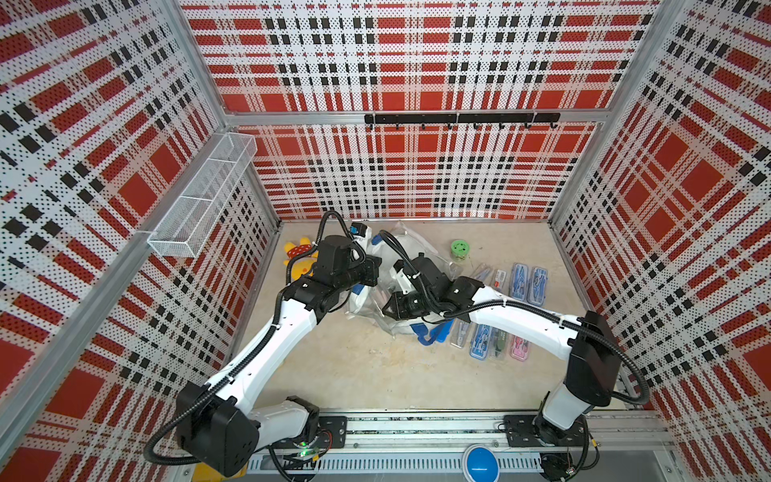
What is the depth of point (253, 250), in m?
1.125
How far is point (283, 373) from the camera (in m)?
0.859
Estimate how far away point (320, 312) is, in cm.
55.0
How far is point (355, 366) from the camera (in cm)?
86.4
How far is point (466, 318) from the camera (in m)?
0.569
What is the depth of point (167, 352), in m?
0.707
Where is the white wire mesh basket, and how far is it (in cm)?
(183, 230), 69.5 cm
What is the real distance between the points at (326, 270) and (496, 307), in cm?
32.8
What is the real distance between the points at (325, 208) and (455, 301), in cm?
84.7
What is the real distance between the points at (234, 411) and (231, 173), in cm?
61.5
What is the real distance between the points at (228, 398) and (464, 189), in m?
1.024
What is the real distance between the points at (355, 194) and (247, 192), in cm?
39.5
